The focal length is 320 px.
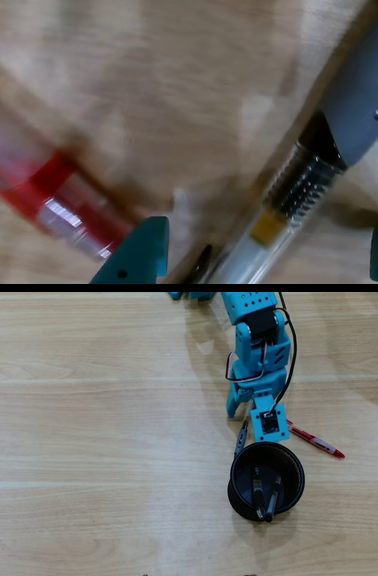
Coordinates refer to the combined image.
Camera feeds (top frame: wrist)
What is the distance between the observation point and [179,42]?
11.2 centimetres

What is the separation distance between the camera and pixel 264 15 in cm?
10.8

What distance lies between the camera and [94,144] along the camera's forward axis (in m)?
0.125

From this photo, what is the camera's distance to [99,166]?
0.420ft

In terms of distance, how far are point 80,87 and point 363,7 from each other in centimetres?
9.8

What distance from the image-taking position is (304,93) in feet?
0.376

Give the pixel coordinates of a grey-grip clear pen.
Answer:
(322, 176)

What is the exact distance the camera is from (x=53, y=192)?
12.1cm

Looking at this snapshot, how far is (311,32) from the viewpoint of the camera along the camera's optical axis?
109 millimetres

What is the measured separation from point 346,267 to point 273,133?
63 millimetres

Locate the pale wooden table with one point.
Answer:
(166, 19)

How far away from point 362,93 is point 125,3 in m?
0.081

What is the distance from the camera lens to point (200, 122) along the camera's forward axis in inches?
4.72

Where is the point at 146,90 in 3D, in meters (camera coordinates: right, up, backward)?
(-0.016, 0.019, -0.117)

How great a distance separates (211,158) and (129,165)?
3.3 cm

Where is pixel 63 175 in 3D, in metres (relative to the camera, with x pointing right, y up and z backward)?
(-0.050, -0.013, -0.124)
